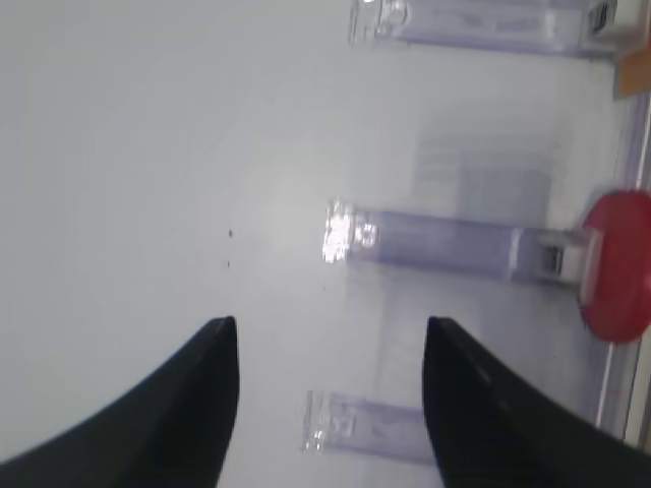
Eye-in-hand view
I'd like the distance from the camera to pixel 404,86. 31.3 cm
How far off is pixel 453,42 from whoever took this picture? 30.8 cm
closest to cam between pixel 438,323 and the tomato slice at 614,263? pixel 438,323
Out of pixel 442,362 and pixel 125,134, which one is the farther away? pixel 125,134
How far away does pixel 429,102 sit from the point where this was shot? 31.1 cm
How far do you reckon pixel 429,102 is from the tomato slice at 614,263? 13.9 cm
